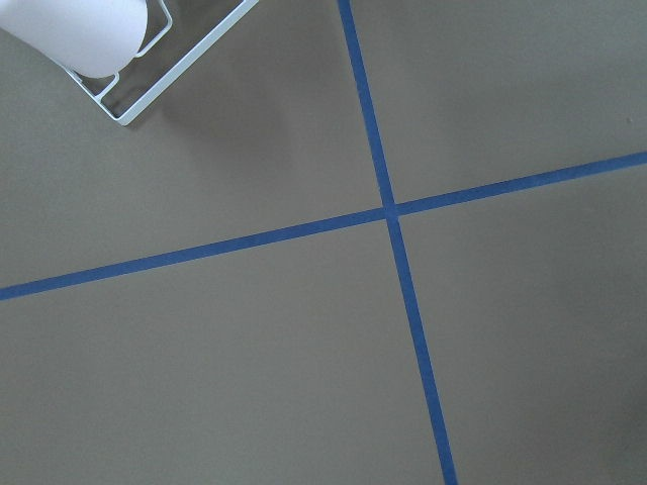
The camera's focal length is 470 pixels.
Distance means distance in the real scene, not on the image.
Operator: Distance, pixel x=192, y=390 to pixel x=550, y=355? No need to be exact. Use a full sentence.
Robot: The distance of pixel x=192, y=390 from pixel x=550, y=355 is about 29 cm.
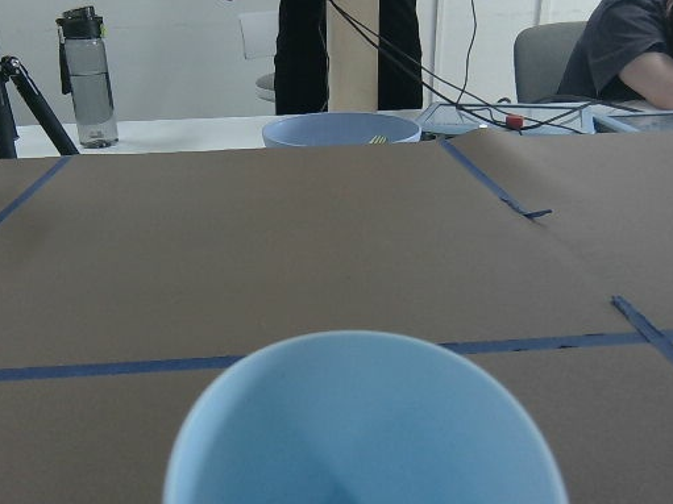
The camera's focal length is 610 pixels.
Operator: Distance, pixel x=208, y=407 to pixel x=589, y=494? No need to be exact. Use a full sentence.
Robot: The distance of pixel x=208, y=407 from pixel x=589, y=494 is about 15 cm.
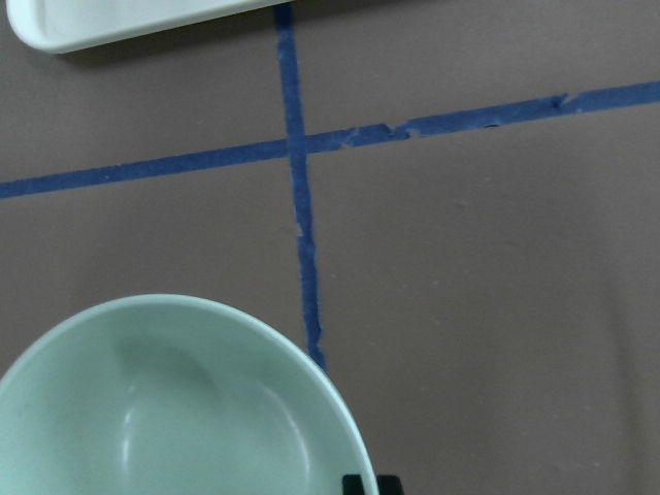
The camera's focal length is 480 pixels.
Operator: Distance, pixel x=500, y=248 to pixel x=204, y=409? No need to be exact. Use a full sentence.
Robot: The distance of pixel x=500, y=248 from pixel x=204, y=409 is about 15 cm.
